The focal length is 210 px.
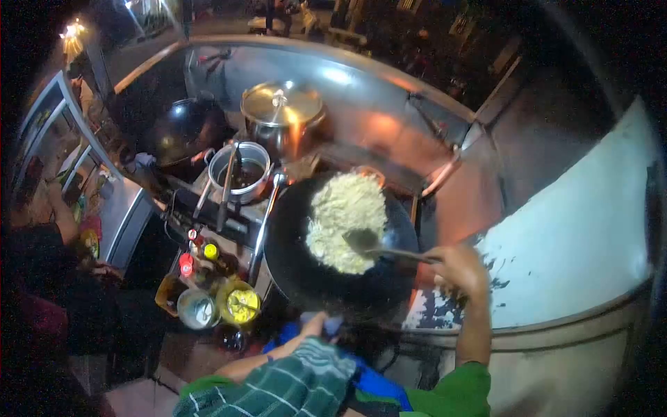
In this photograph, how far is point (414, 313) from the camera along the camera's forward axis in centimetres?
64.1

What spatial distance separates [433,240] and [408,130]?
527 mm

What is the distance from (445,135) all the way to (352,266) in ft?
2.203

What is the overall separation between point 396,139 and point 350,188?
0.389m

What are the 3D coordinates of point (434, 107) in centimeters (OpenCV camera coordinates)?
(41.5, -46.0, 75.8)

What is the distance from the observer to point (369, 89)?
77.4 cm

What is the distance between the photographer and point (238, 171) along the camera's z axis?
74.7cm

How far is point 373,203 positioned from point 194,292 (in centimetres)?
68.4

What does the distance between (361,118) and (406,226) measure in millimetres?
489

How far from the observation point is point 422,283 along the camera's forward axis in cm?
67.5

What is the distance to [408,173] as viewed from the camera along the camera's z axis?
3.198 ft

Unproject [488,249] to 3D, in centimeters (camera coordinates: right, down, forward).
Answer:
(37.1, 8.5, 42.2)

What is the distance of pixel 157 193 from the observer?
2.455 feet

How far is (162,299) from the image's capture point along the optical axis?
474 millimetres

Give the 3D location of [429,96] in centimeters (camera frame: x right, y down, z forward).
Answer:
(39.6, -50.7, 74.7)

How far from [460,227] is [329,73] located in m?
0.883

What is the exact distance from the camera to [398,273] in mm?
700

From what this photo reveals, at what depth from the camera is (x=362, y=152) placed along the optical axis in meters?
0.931
